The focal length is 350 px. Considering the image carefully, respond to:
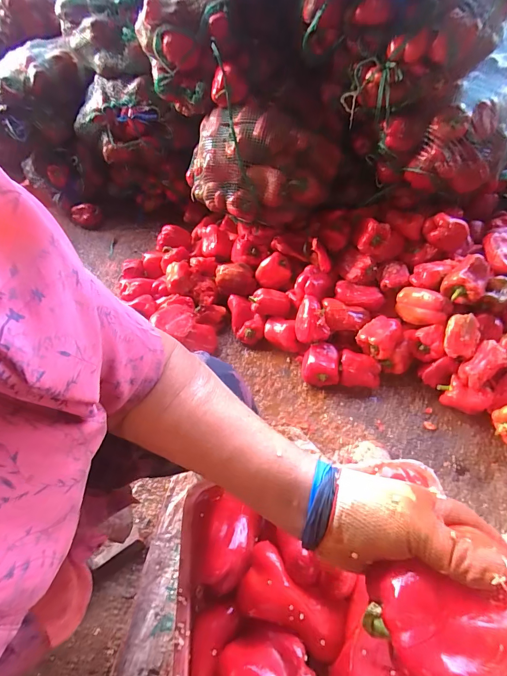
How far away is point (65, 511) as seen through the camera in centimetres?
25.4

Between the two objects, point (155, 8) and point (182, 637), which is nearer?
point (182, 637)

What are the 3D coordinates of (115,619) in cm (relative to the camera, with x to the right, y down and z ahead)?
(-24.5, 49.7, 65.0)

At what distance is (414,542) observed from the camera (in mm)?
254

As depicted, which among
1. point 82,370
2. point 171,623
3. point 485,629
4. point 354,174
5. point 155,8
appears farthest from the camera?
point 354,174

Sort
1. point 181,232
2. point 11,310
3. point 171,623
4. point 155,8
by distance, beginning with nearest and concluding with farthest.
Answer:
1. point 11,310
2. point 171,623
3. point 155,8
4. point 181,232

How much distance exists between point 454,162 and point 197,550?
3.251 feet

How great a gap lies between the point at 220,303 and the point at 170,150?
1.818 feet

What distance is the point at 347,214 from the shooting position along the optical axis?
40.06 inches

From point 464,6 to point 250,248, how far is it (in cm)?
69.6

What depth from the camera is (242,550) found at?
44.4cm

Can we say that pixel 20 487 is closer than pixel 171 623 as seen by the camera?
Yes

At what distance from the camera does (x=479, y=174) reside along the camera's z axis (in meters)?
0.89

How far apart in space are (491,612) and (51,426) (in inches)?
11.90

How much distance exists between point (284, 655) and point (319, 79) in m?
1.09

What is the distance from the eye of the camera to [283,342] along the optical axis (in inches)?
36.59

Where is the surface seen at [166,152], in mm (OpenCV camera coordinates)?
(-296, -629, 1163)

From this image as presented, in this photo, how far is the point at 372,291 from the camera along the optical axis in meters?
0.94

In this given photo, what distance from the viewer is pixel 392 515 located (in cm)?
26.1

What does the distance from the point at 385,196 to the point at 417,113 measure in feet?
0.68

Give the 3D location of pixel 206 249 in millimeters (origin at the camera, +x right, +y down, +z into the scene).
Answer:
(-146, -278, 1092)

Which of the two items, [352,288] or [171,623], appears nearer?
[171,623]

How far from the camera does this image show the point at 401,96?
2.698 ft
